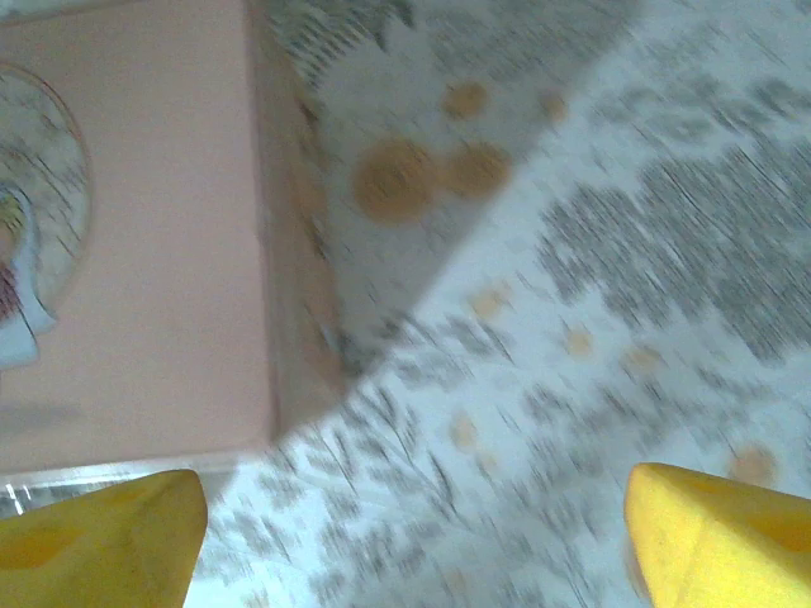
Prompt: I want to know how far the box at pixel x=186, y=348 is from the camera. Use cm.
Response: 16.8

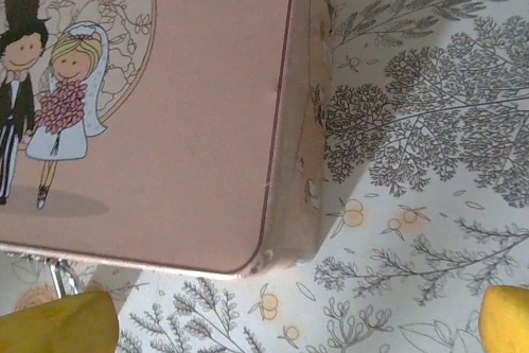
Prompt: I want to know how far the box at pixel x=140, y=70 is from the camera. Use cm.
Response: 18.7

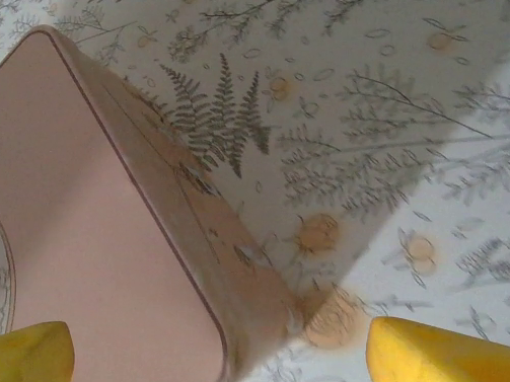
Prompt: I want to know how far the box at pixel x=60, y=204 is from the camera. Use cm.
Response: 15.4

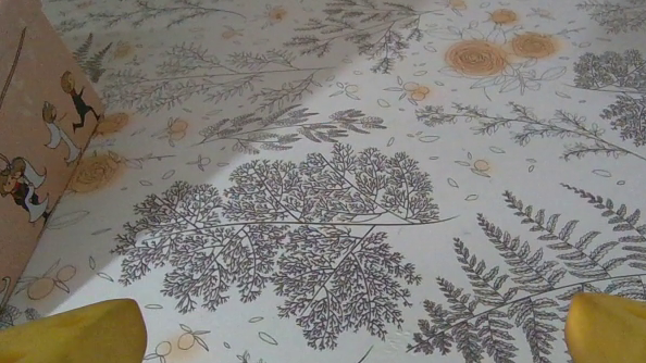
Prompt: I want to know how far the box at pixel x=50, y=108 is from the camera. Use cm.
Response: 22.0

